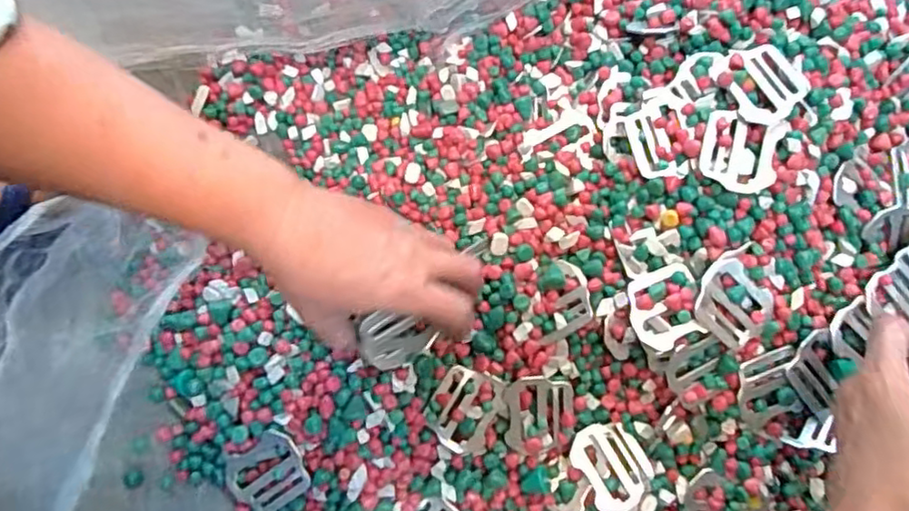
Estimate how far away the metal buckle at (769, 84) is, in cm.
42.2
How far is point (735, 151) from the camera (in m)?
0.416
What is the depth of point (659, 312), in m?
0.410
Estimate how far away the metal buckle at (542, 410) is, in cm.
43.9
